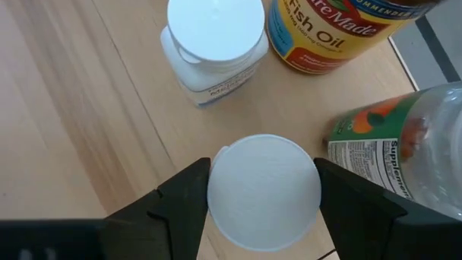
<question>The white cap at pixel (215, 13) is to the right of the end effector, true? (Y/N)</question>
<answer>N.</answer>
<question>The white cap at pixel (215, 13) — depth, in centimetres? Roughly is fine.</question>
<answer>Around 10 cm.</answer>
<question>In the camera on the hand, the white cap at pixel (215, 13) is how much up or down from the gripper center line, in centimetres? Roughly is fine.</question>
<answer>It's 6 cm up.</answer>
